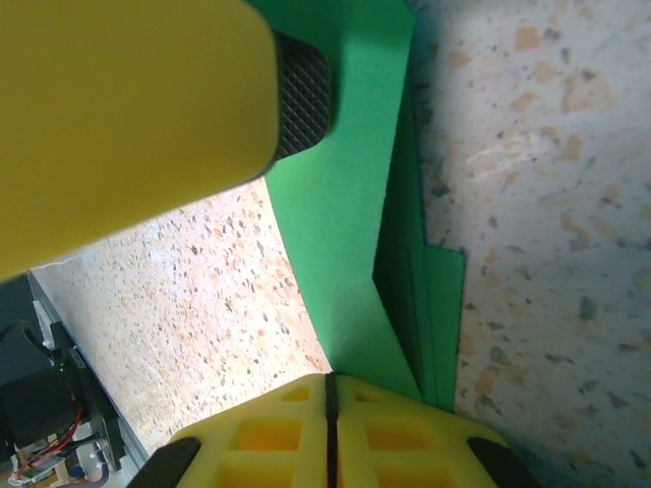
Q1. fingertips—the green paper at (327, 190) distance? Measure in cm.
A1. 4.8 cm

